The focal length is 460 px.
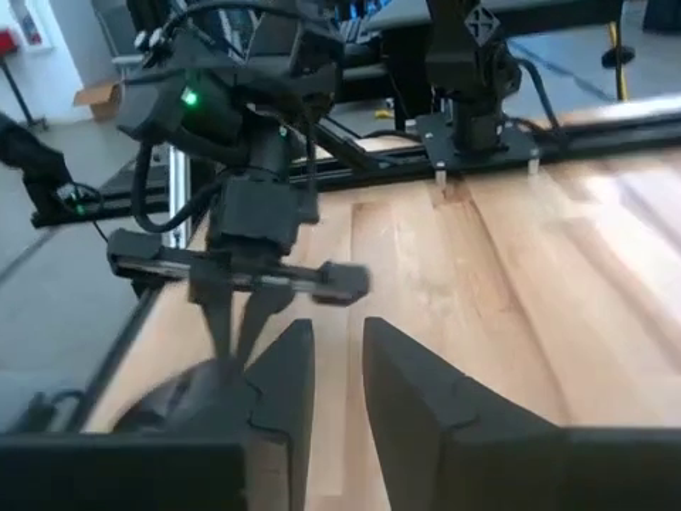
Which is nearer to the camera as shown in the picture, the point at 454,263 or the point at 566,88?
the point at 454,263

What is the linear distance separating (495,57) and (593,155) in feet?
0.566

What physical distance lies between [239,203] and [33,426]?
8.01 inches

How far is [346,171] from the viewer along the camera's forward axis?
0.605 m

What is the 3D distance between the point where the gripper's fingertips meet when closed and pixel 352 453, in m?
0.201

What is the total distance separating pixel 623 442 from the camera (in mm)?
40

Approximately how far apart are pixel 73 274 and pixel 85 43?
3459 mm

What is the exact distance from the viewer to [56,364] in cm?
162.5

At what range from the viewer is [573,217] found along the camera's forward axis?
474 mm

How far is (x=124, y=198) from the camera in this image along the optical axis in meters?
0.648

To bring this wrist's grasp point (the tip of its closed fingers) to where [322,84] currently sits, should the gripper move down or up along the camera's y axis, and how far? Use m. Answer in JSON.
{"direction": "up", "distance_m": 0.145}

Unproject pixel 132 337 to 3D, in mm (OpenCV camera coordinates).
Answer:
(-191, 75, 404)

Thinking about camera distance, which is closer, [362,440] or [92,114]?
[362,440]

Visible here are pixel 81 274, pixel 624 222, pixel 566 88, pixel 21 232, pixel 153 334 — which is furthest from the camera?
pixel 566 88

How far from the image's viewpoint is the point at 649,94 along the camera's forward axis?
3.104 metres

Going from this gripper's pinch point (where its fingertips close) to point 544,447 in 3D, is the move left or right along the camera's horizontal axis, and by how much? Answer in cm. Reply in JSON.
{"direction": "right", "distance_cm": 1.9}

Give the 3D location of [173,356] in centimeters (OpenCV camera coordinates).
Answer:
(-14.1, 8.6, 37.5)

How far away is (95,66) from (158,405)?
17.703 ft

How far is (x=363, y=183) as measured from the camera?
0.598 metres

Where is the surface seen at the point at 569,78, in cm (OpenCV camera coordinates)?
(173.3, -134.6, 367.1)

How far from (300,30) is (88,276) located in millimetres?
2192

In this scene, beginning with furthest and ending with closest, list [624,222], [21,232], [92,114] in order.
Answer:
1. [92,114]
2. [21,232]
3. [624,222]

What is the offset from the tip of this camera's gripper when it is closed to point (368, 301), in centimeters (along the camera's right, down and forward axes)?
(2.3, 2.1, 29.6)

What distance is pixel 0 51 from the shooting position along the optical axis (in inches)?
161.23

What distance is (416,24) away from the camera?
2.749 ft

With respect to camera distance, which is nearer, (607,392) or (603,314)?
(607,392)

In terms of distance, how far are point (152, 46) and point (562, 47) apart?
502.8cm
